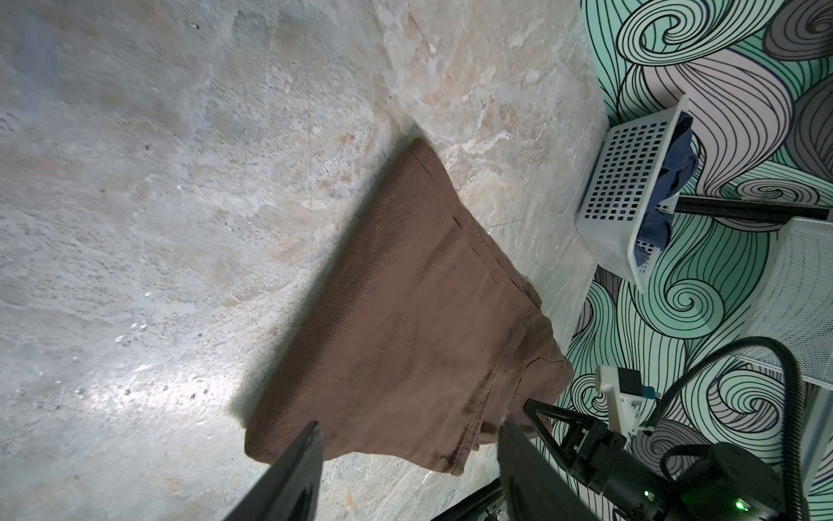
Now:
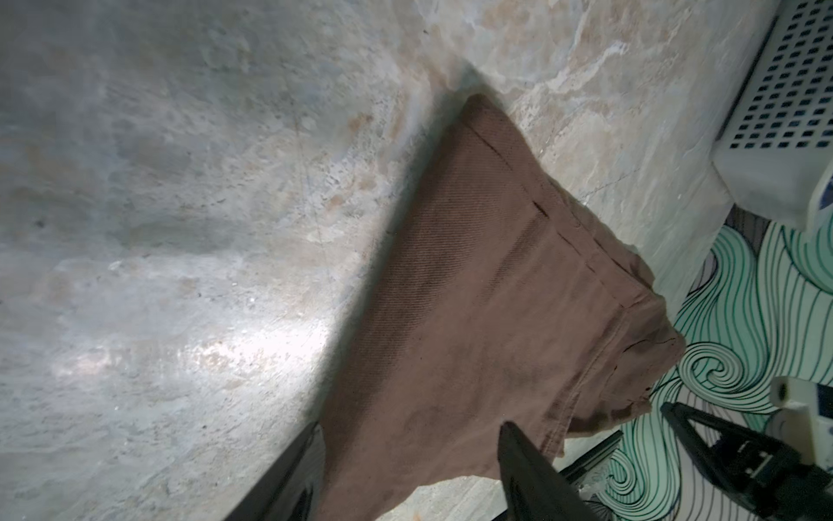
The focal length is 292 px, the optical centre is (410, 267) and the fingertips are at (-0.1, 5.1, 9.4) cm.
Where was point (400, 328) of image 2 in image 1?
[360, 277]
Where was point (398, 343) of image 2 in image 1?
[357, 289]
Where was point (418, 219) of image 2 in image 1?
[378, 205]
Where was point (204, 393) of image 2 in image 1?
[207, 304]
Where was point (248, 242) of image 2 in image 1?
[265, 195]
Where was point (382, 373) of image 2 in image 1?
[344, 311]
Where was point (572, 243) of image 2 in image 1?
[480, 255]
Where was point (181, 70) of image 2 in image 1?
[252, 83]
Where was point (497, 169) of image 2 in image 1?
[429, 183]
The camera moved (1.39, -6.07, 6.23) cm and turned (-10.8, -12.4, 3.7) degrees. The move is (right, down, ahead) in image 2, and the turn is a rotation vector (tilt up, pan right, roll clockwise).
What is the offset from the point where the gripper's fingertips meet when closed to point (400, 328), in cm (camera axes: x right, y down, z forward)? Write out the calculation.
In image 1: (360, 277)
Lens distortion: small
Without the rotation = (360, 277) rotated by (10.8, 12.4, -3.7) degrees = (423, 223)
Shift in y = 223 - 328 = -105 px
Pixels from centre = 223 - 267 = -44 px
Depth = (focal length * move down - pixels from centre * move ahead) / shift = (292 * (-6.07) - (-44) * 6.23) / (-105) = (-1772.44 - (-274.12)) / (-105) = -1498.32 / (-105) = 14.3 cm
Right of the camera: about -0.5 cm
Down from the camera: about 2.8 cm
From the fingertips = (right, down, depth) - fingertips = (-0.5, 2.8, 14.3) - (-0.1, 5.1, 9.4) = (-0.4, -2.3, 4.9) cm
Between the fingers? no
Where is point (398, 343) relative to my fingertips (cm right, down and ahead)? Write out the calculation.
In image 1: (357, 289)
Lens distortion: small
Without the rotation = (357, 289) rotated by (10.8, 12.4, -3.7) degrees = (421, 235)
Shift in y = 235 - 343 = -108 px
Pixels from centre = 235 - 267 = -32 px
Depth = (focal length * move down - pixels from centre * move ahead) / shift = (292 * (-6.07) - (-32) * 6.23) / (-108) = (-1772.44 - (-199.36)) / (-108) = -1573.08 / (-108) = 14.6 cm
Right of the camera: about -0.6 cm
Down from the camera: about 3.5 cm
From the fingertips = (right, down, depth) - fingertips = (-0.6, 3.5, 14.6) - (-0.1, 5.1, 9.4) = (-0.5, -1.6, 5.2) cm
Between the fingers? no
